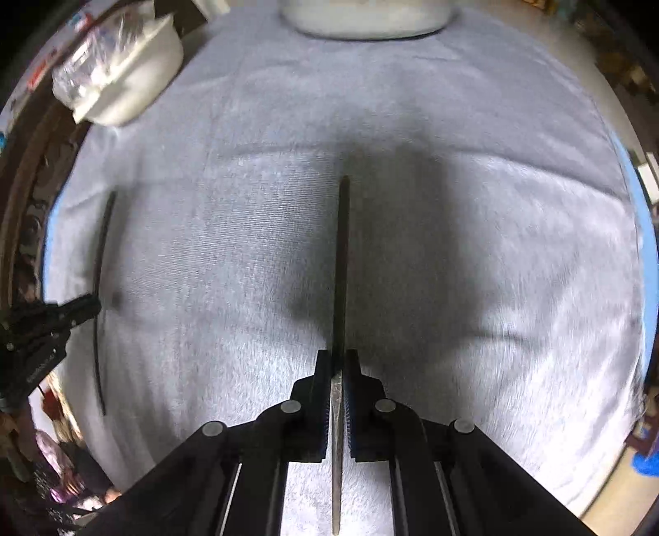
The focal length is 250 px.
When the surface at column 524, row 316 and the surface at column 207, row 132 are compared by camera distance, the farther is the surface at column 207, row 132.
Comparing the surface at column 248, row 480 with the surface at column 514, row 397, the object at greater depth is the surface at column 514, row 397.
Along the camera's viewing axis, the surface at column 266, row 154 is 14 centimeters out.
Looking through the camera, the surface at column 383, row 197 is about 13 centimeters away.
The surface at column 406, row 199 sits 13 centimeters from the camera.
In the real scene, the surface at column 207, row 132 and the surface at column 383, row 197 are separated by 15 centimeters, point to point.
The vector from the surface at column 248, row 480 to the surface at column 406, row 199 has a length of 14 centimeters.
